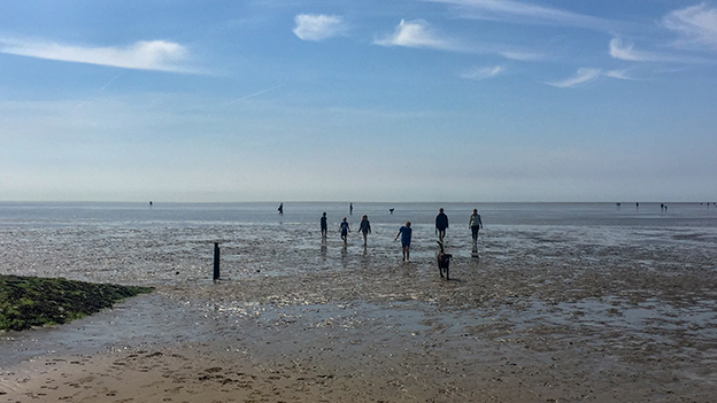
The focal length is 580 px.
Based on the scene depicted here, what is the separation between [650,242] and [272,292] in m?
33.2

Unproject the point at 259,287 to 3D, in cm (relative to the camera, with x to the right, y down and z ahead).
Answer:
(-355, 309, 2067)

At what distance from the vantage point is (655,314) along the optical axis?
15.4 metres

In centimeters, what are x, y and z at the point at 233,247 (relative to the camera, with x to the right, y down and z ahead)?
(-821, 305, 3815)

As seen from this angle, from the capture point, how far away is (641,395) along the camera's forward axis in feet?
29.0

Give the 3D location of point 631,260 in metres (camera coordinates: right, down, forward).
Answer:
(14.12, 3.05, 29.58)

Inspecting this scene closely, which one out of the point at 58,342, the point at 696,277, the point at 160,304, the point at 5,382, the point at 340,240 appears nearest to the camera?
the point at 5,382

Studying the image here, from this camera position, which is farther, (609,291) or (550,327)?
(609,291)

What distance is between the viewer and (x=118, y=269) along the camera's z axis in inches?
1047

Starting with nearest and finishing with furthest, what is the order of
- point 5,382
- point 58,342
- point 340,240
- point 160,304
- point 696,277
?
point 5,382
point 58,342
point 160,304
point 696,277
point 340,240

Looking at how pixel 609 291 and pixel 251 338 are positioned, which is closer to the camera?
pixel 251 338

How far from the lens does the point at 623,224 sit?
7368cm

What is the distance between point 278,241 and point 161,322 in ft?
93.1

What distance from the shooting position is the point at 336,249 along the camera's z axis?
1407 inches

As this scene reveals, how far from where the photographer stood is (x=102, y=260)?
1196 inches

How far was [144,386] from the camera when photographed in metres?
9.42

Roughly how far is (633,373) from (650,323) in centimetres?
492

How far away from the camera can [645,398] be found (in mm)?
8693

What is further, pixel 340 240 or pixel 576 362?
pixel 340 240

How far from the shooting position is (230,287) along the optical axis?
68.2 ft

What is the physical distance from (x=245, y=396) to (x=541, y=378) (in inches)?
195

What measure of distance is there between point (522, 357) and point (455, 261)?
1798 cm

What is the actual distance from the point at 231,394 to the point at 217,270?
46.6ft
